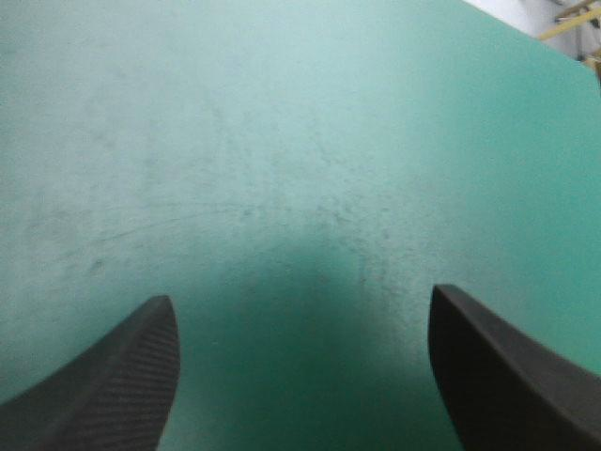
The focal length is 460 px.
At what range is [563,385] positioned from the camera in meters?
0.073

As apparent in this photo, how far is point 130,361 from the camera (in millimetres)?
90

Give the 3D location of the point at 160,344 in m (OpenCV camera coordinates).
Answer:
(-0.031, 0.032, 0.105)

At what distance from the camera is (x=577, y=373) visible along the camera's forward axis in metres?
0.077

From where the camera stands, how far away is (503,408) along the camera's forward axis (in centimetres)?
8.2

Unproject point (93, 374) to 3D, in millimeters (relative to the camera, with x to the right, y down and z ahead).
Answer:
(-35, 30, 81)

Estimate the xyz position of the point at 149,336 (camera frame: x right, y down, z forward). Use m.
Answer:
(-0.031, 0.028, 0.099)

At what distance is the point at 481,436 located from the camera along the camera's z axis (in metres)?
0.092

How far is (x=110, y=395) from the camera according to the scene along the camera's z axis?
0.081 meters

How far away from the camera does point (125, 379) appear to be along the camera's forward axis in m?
0.087

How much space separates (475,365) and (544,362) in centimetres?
1.5

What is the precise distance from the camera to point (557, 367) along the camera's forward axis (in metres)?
0.079

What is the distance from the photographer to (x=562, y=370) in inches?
3.07
